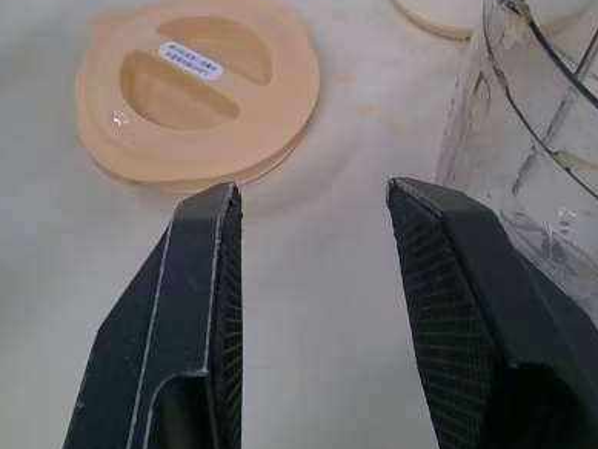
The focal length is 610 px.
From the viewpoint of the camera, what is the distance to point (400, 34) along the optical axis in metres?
0.361

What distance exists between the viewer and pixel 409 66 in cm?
34.8

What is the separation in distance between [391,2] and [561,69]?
284mm

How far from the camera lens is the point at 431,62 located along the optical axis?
0.350 meters

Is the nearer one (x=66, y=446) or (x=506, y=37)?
(x=66, y=446)

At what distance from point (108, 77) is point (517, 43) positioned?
0.247 metres

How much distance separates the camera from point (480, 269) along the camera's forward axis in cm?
6.9

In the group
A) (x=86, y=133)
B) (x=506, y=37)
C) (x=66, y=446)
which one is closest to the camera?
(x=66, y=446)

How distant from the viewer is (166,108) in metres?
0.315

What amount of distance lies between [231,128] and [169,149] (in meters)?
0.033

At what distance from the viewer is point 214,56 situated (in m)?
0.332

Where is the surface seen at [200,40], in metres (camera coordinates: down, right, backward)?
(-0.105, -0.056, -0.336)

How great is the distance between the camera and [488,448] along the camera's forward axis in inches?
2.64

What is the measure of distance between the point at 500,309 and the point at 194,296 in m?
0.032

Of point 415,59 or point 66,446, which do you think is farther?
point 415,59

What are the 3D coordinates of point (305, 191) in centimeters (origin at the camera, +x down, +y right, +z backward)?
(-1.7, 0.3, -30.2)

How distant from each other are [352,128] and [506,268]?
25.9 cm

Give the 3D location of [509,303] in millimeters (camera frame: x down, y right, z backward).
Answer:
(8, 22, -66)

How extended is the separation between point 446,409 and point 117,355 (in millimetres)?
39

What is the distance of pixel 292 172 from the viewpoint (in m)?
0.308

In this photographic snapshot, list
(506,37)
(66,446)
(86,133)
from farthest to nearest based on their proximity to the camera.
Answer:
(86,133) → (506,37) → (66,446)

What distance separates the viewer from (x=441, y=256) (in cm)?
7.5
